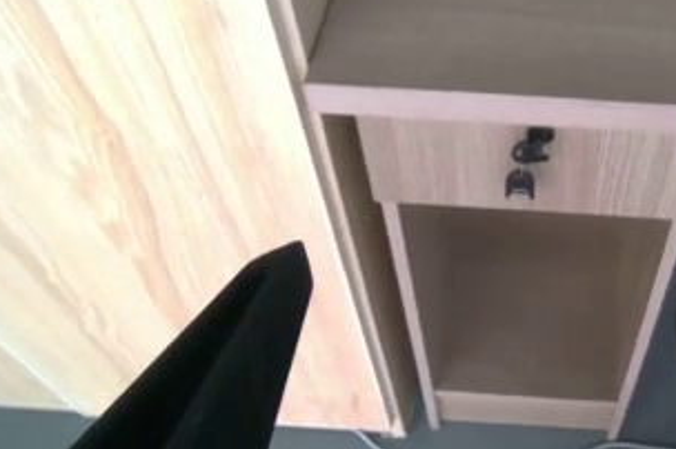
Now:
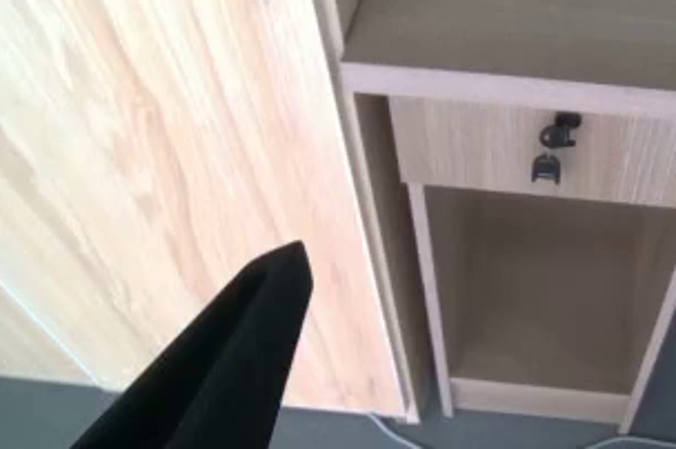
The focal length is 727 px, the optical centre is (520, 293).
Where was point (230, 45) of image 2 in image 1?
[189, 70]
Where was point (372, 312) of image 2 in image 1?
[351, 330]
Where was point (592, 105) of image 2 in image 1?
[564, 119]
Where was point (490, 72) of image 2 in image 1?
[458, 89]
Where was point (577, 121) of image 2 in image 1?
[549, 135]
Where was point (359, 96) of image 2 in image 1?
[326, 117]
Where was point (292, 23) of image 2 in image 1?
[252, 46]
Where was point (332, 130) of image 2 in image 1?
[300, 151]
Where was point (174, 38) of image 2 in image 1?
[131, 65]
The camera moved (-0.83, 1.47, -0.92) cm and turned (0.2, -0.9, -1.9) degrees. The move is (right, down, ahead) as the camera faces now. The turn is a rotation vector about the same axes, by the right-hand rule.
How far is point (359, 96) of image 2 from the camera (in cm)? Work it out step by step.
Same point in image 1: (326, 117)
Lens distortion: small
Corrected for the turn = (326, 117) rotated by (-0.2, 0.9, 1.9) degrees = (344, 114)
Shift in y = 114 - 96 = 18 px
Pixels from centre = 114 - 293 = -179 px
Depth = (focal length × move down - pixels from centre × move ahead) / shift = (727 × 1.47 - (-179) × (-0.92)) / 18 = (1068.69 - 164.68) / 18 = 904.01 / 18 = 50.2 cm
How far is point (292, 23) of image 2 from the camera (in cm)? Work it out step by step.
Same point in image 1: (252, 46)
Lens distortion: small
Corrected for the turn = (252, 46) rotated by (-0.2, 0.9, 1.9) degrees = (273, 42)
Shift in x = 273 - 292 = -19 px
Pixels from centre = 273 - 520 = -247 px
Depth = (focal length × move right - pixels from centre × move ahead) / shift = (727 × (-0.83) - (-247) × (-0.92)) / (-19) = (-603.41 - 227.24) / (-19) = -830.65 / (-19) = 43.7 cm
